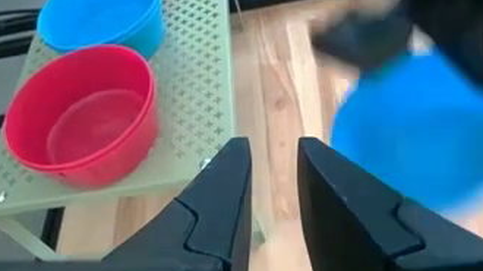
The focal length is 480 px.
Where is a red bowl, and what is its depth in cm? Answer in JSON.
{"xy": [81, 119], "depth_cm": 40.7}
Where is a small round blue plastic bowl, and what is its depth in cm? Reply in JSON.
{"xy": [103, 10], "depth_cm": 47.5}
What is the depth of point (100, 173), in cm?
34.4
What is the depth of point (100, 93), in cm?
41.9
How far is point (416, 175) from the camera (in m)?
0.329
